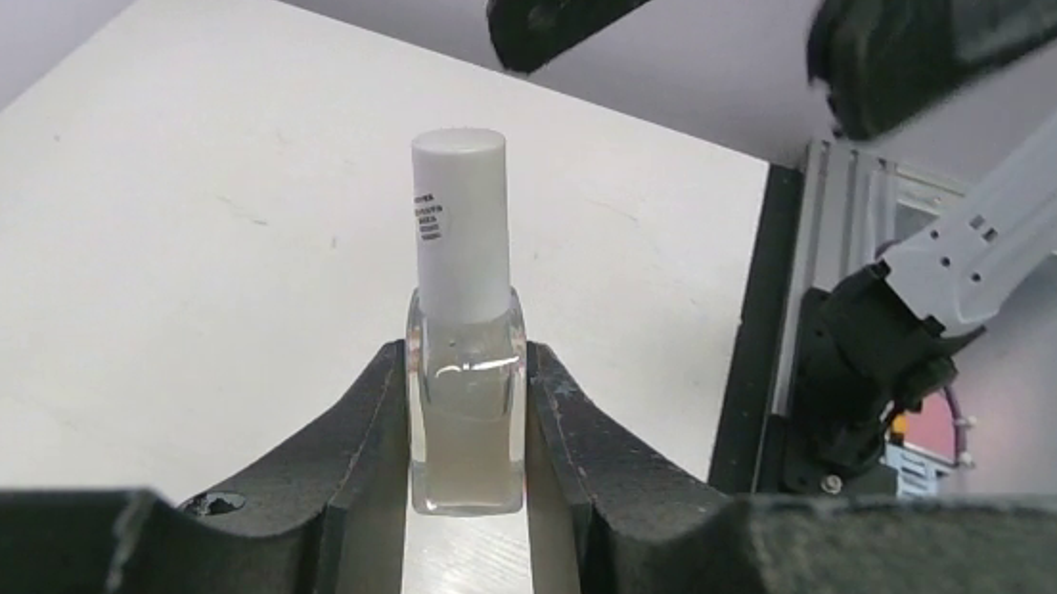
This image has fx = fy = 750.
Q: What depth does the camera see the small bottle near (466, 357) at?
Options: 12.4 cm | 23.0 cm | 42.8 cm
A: 12.4 cm
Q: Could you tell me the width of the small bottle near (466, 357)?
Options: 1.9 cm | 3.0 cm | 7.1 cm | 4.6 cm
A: 1.9 cm
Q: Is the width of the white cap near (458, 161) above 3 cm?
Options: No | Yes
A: No
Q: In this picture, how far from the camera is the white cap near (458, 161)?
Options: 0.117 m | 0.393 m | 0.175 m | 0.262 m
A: 0.117 m
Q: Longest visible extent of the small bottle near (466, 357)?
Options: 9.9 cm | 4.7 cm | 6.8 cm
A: 6.8 cm
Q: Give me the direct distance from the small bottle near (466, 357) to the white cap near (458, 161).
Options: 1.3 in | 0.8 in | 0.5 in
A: 1.3 in
